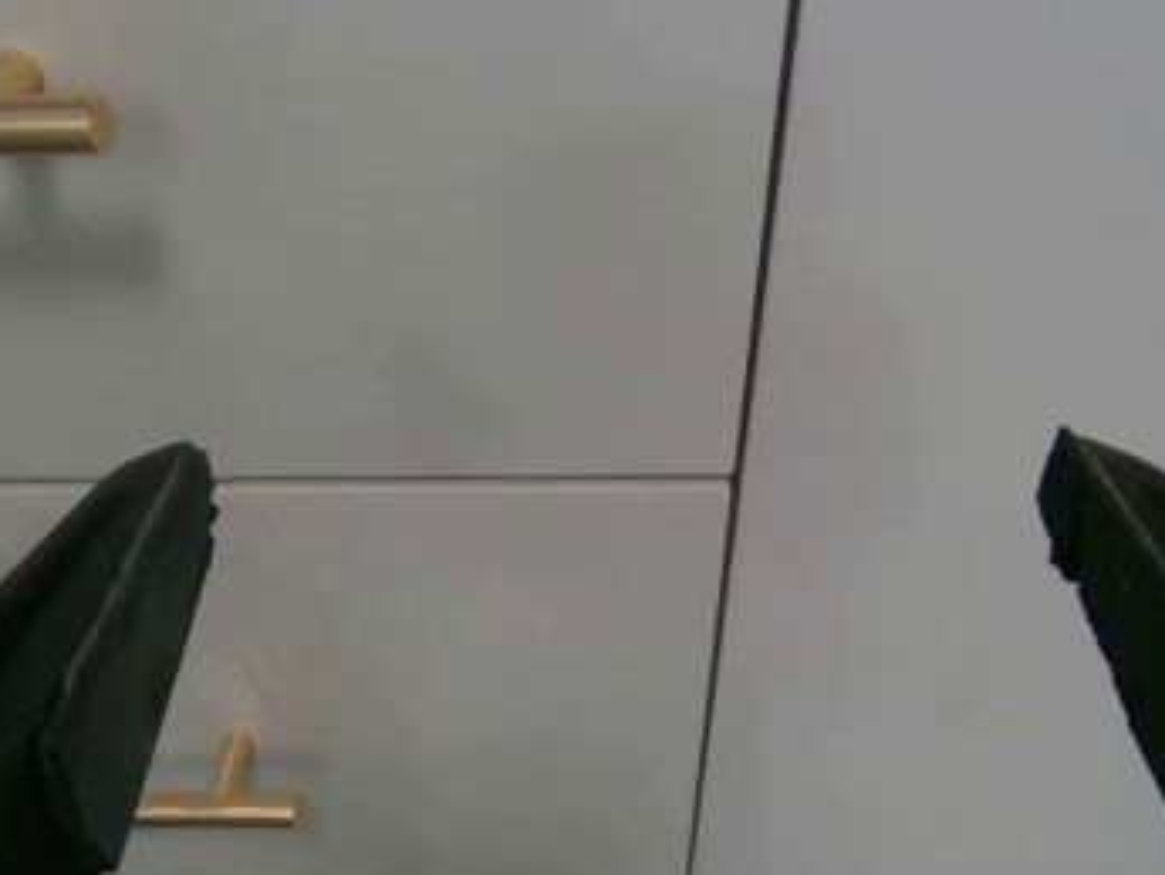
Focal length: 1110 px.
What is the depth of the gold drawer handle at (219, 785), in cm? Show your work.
Actual size ≈ 2.7 cm
Edges: (219, 741), (219, 826)
Apparent size = 826 − 741 = 85 px
Distance from the camera = focal length × actual size ÷ apparent size = 1110 × 2.7 ÷ 85 = 35.3 cm
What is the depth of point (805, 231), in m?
0.235
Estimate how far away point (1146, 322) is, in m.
0.248
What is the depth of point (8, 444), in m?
0.285
